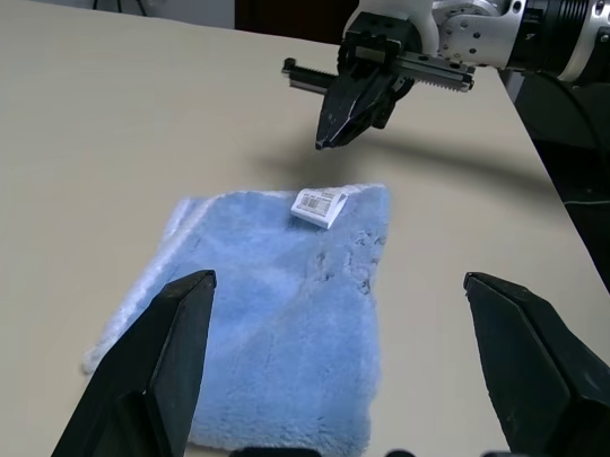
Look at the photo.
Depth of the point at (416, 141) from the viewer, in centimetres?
43.7 cm
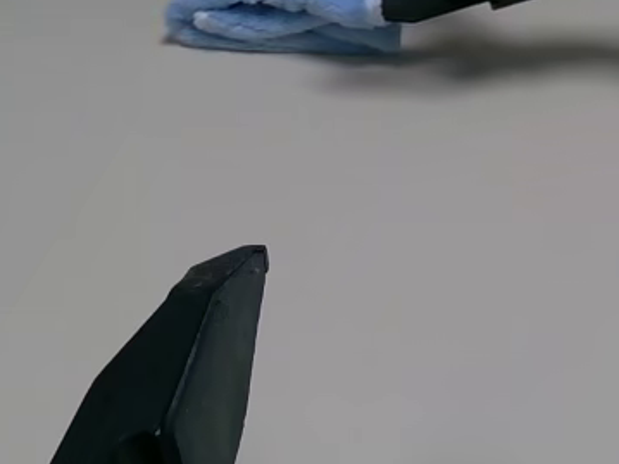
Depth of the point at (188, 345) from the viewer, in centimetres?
9.0 cm
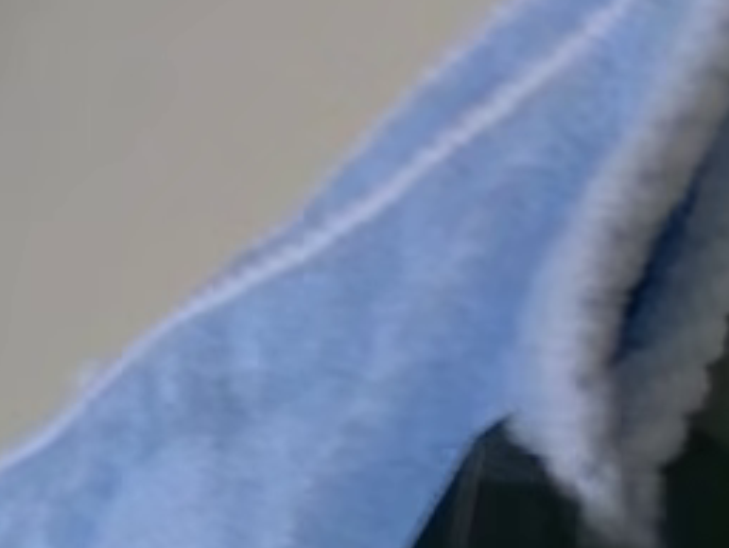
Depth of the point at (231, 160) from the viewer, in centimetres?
33.7 cm
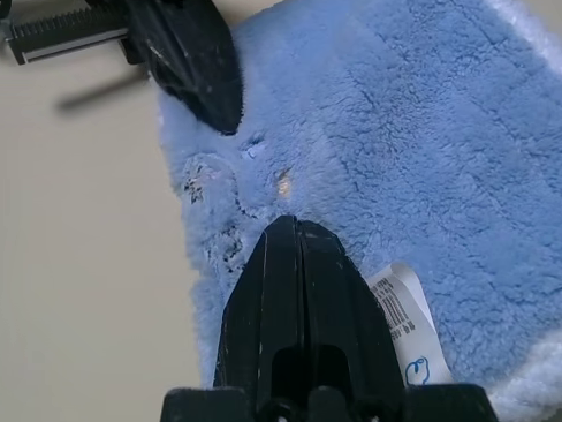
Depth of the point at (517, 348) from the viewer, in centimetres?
10.8 cm
